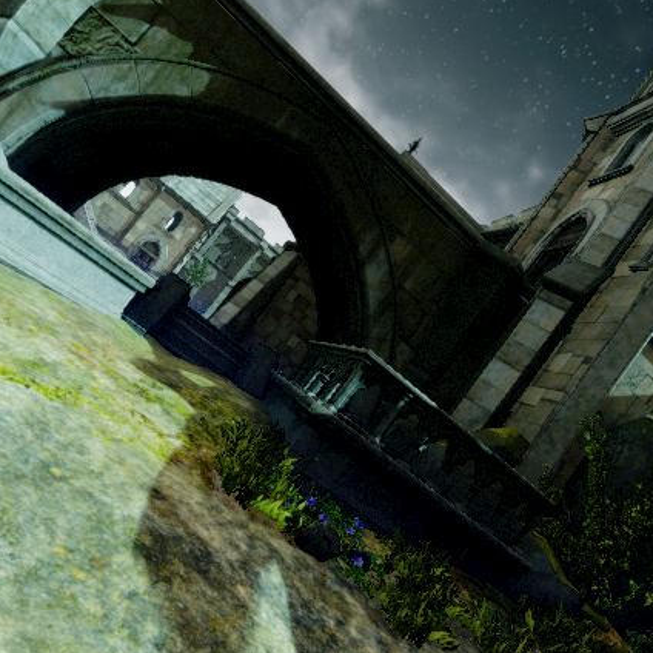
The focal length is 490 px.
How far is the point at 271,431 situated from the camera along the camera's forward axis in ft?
21.3

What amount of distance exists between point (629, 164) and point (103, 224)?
3612 centimetres

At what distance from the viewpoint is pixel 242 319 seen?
17033 millimetres

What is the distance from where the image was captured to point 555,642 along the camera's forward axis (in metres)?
5.77

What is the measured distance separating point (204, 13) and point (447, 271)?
6.57 metres

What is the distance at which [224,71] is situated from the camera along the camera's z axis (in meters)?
9.63

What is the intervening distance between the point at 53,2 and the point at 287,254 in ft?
32.5

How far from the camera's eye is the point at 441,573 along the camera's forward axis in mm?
5834

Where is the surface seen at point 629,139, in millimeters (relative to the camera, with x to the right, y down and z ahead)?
(8744, -5287, 14665)

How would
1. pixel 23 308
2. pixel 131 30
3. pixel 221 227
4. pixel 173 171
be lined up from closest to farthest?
pixel 23 308 < pixel 131 30 < pixel 173 171 < pixel 221 227

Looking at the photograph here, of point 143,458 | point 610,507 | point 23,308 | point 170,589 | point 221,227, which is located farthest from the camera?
point 221,227

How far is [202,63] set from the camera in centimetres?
955

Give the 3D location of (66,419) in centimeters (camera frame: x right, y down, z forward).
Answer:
(-186, 69, 357)

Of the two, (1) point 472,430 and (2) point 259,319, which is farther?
(2) point 259,319

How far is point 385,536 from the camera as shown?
580cm

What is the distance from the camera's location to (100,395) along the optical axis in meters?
4.47

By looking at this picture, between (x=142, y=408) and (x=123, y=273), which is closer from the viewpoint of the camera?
(x=142, y=408)

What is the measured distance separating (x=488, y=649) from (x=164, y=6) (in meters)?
11.0

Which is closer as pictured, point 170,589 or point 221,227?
point 170,589

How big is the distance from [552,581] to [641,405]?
4.14 metres

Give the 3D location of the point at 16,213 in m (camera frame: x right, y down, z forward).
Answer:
(-3.93, -1.38, 6.67)

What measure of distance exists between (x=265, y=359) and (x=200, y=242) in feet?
118

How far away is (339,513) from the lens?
558cm
